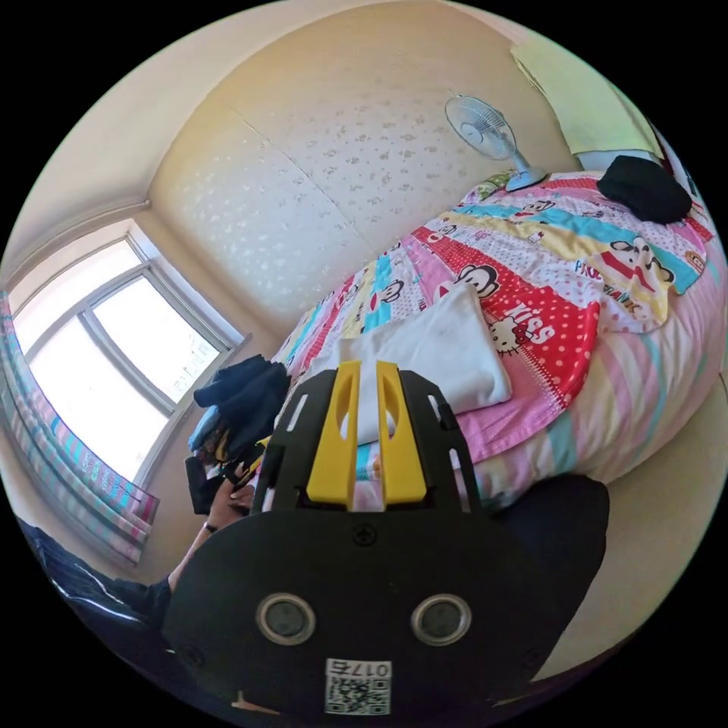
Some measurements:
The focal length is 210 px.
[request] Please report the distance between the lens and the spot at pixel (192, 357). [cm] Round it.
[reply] About 150 centimeters.
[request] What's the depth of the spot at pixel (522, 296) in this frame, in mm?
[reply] About 286 millimeters.
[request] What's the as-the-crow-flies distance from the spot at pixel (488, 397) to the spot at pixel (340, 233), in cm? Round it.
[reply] About 167 centimeters.
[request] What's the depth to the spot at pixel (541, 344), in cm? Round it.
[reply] About 20 centimeters.
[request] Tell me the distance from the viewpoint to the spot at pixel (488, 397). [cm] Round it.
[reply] About 20 centimeters.
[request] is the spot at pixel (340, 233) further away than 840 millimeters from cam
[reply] Yes.
